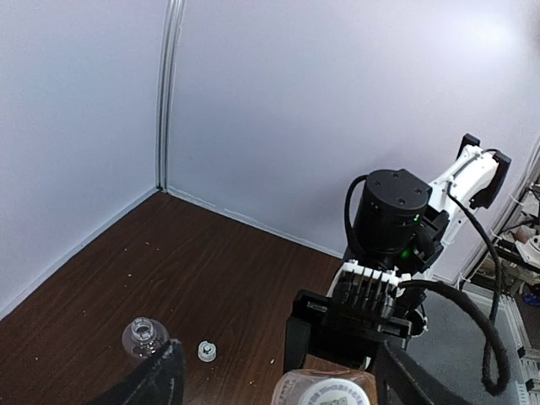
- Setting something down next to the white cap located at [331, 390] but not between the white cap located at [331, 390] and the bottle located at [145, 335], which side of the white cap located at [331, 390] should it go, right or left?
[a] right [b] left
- [a] right
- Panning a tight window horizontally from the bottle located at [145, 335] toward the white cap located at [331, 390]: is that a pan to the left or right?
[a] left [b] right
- [b] right
